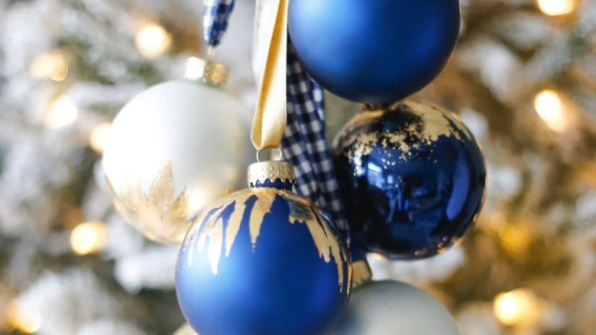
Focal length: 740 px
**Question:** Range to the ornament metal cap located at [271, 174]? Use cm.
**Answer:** The camera depth at the ornament metal cap located at [271, 174] is 28.6 cm.

